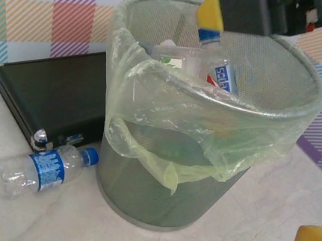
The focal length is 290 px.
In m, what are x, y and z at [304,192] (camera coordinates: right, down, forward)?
(0.314, 0.157, 0.651)

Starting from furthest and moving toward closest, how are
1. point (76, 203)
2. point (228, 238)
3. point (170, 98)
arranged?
1. point (228, 238)
2. point (76, 203)
3. point (170, 98)

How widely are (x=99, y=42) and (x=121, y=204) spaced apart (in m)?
0.401

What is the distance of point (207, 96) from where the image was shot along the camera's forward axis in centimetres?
26.2

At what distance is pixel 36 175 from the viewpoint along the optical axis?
41.1 cm

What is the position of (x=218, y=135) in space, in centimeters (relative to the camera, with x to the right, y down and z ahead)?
(5.4, 1.4, 28.2)

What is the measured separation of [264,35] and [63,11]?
0.475m

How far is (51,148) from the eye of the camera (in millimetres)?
473

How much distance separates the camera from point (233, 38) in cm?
47.4

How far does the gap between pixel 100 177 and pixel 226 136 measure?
26.2cm

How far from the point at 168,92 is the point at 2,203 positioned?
1.038ft

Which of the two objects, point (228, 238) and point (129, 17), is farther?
point (228, 238)

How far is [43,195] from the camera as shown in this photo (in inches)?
17.47

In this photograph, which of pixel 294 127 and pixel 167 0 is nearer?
pixel 294 127

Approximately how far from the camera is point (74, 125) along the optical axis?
0.484 m

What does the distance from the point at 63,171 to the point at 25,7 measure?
1.090 feet

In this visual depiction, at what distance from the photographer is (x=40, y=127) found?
454mm

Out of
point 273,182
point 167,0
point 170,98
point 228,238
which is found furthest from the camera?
point 273,182

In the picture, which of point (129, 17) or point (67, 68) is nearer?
point (129, 17)

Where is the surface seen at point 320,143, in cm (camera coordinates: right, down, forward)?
(42.8, 6.3, 80.6)

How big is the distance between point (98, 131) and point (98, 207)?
0.140 metres

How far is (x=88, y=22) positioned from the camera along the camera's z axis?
63.4 centimetres

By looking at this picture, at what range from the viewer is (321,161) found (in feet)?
2.650
